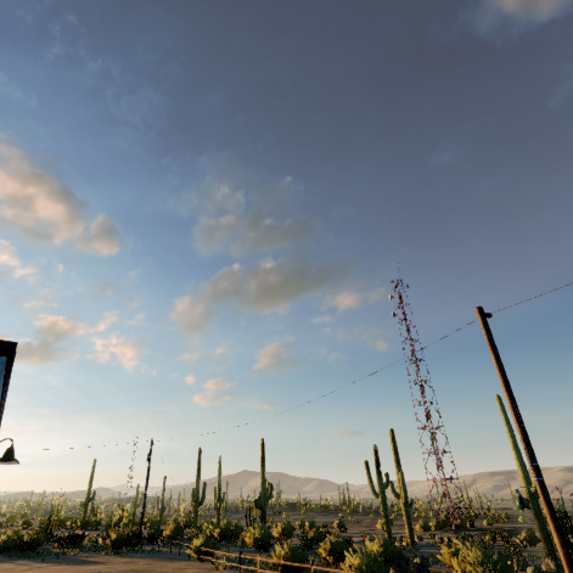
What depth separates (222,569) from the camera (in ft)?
77.2

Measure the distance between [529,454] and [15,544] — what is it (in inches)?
1514

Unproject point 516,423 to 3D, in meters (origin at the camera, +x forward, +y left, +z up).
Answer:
(10.47, -5.79, -3.39)

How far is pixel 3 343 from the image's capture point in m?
6.81

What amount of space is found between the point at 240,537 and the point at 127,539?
10.4m

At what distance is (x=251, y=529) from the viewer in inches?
1471

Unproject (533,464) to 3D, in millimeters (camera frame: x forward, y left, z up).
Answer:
(9986, -5867, -4154)

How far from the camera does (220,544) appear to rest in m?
40.3

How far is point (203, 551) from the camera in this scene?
28.2 metres

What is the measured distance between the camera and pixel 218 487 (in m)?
57.0

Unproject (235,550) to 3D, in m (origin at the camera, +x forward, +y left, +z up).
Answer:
(35.71, 4.53, -22.36)

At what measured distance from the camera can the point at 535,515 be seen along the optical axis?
28.6 metres

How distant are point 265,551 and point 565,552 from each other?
31.4 m

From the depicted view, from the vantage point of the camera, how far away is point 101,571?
73.3 feet

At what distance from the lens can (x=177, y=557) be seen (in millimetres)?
31020

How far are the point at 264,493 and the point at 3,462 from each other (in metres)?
39.2

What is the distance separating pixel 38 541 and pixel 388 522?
29.3m
